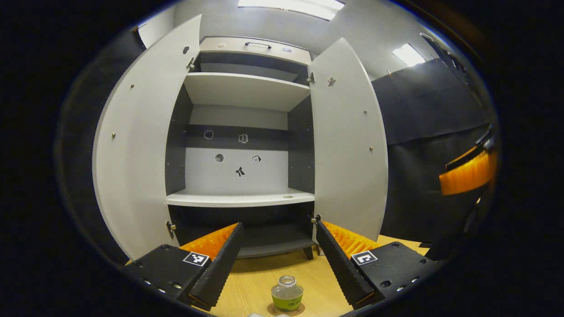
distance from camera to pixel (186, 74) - 33.3 cm
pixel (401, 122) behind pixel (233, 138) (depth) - 19.3 cm
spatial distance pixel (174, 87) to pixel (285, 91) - 42.0 cm
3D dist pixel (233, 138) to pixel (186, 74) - 41.5 cm
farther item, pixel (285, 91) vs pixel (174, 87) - pixel (285, 91)
